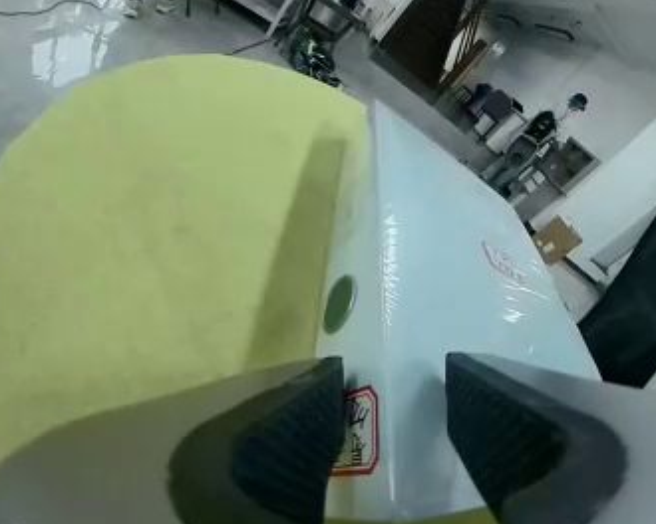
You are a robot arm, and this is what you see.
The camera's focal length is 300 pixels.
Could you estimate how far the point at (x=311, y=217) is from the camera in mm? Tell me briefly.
Somewhere near 211 millimetres.

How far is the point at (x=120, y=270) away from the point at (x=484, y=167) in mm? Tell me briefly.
~4333 millimetres

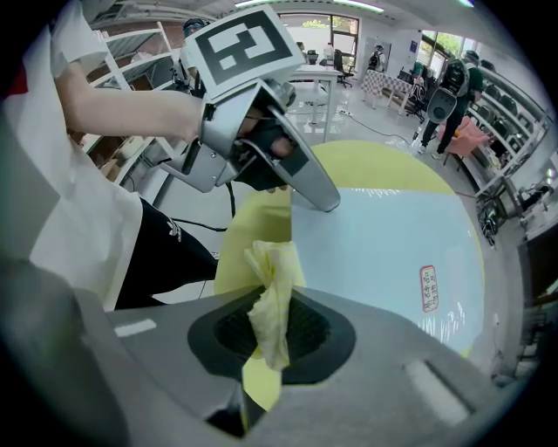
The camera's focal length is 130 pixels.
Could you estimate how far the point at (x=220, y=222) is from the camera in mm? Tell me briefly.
Somewhere near 1153 millimetres.

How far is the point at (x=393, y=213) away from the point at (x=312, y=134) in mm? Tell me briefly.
~1751 millimetres

